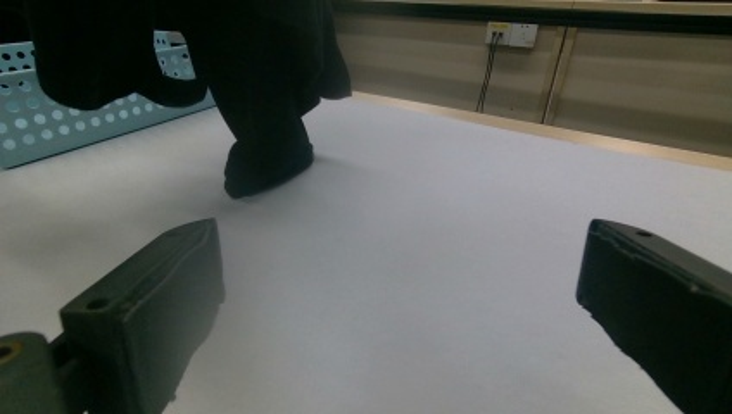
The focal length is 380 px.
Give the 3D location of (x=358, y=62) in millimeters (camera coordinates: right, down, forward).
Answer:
(-28, -649, 1679)

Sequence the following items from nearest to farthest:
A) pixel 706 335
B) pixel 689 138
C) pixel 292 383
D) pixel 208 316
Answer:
pixel 706 335, pixel 208 316, pixel 292 383, pixel 689 138

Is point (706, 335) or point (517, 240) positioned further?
point (517, 240)

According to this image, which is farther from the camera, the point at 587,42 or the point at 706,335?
the point at 587,42

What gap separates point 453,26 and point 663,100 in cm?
76.9

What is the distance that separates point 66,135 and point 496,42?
137.9cm

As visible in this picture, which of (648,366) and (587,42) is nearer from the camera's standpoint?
(648,366)

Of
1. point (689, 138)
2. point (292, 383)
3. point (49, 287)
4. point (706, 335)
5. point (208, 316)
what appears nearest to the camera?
point (706, 335)

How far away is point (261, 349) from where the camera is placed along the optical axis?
0.602ft

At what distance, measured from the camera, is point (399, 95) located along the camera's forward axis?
5.470 ft

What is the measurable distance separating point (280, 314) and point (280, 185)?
147 millimetres

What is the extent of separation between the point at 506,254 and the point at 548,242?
1.39 inches

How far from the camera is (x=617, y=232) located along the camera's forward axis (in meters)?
0.086

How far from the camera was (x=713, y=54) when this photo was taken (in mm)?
1145

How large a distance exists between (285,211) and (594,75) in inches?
55.72

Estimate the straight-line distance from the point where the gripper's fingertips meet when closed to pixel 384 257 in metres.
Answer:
0.133

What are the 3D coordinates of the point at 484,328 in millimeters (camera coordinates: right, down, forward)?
(62, 63, 195)

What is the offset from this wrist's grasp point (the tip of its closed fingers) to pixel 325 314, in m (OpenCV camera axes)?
(-0.030, 0.050, 0.090)

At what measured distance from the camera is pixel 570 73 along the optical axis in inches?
52.58

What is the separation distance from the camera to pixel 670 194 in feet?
1.028

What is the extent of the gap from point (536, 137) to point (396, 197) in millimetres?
213

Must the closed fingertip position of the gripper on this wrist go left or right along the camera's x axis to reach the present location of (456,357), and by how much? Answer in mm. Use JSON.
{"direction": "right", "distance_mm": 35}

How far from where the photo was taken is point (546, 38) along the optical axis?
1314 mm

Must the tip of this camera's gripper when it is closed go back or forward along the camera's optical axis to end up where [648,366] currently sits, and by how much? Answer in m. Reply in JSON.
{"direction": "back", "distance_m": 0.036}

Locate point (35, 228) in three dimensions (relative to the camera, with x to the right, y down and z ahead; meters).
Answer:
(-0.236, 0.015, 0.266)

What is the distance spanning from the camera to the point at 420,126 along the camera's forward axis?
449 millimetres

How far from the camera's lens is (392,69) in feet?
5.327
